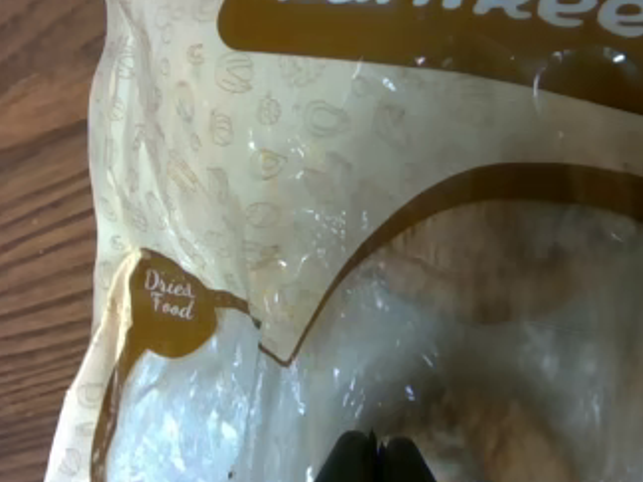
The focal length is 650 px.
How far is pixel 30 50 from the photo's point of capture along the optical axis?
146 millimetres

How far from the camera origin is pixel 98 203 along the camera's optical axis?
14.2 cm

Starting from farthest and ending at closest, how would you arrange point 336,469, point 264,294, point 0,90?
point 0,90 → point 264,294 → point 336,469

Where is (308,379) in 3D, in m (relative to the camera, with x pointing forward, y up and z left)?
(0.126, -0.027, 0.002)

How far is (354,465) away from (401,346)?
4.1cm

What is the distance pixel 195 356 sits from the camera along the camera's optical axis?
133mm

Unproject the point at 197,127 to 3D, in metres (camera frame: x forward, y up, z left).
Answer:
(0.122, 0.021, 0.023)

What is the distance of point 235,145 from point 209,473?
2.63 inches

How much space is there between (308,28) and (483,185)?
4.0cm

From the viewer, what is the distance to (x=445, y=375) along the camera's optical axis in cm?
11.7

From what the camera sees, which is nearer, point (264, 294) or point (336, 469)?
point (336, 469)

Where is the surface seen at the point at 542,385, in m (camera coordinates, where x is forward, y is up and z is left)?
(0.111, -0.026, -0.039)

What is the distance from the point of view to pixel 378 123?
0.11 metres

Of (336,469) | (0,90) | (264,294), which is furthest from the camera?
(0,90)

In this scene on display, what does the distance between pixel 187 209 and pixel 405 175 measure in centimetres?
4.4

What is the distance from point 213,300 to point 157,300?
0.041ft

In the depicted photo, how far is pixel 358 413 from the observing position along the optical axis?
123 millimetres

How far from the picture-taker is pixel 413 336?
11.8 centimetres

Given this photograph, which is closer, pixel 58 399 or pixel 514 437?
pixel 514 437

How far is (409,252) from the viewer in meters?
0.12

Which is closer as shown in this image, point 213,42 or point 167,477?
point 213,42

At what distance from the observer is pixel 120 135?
13.4cm

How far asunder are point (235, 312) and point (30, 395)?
71 millimetres
